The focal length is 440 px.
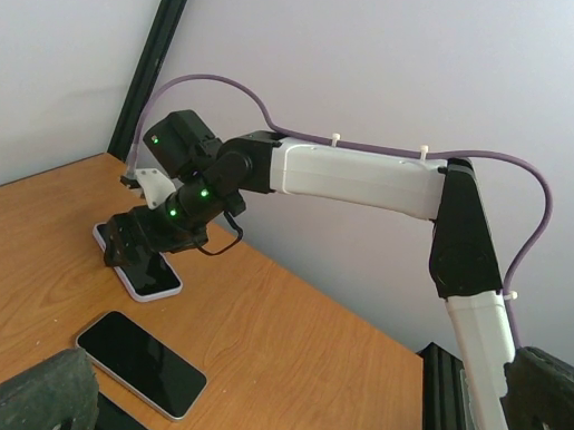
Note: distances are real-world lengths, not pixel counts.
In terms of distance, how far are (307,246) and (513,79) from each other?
44.5 centimetres

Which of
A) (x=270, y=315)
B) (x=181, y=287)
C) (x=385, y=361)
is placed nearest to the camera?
(x=181, y=287)

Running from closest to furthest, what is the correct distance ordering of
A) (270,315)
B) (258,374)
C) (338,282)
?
1. (258,374)
2. (270,315)
3. (338,282)

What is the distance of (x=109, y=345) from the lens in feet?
1.612

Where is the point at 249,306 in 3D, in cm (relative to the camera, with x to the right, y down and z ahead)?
(-5.8, 14.1, 67.1)

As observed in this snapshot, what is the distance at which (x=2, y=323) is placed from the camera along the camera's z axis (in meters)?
0.460

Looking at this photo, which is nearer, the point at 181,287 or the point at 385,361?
the point at 181,287

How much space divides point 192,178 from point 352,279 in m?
0.433

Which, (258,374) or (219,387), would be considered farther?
(258,374)

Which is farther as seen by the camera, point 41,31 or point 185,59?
point 185,59

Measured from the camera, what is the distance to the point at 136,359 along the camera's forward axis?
0.494 m

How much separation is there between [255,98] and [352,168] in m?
0.380

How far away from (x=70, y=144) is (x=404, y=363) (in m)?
0.678

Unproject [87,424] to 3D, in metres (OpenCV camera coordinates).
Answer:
(-0.044, 0.046, 0.095)

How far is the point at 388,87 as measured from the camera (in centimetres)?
69.8

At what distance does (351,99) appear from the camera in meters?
0.723

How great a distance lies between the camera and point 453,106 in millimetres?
680

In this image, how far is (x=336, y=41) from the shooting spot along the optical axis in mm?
698

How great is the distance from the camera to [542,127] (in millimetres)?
652

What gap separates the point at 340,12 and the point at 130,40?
13.65 inches

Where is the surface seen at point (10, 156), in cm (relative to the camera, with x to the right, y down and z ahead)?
(-39.4, -8.3, 62.0)

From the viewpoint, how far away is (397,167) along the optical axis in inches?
16.61

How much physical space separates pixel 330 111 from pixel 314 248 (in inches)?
10.22
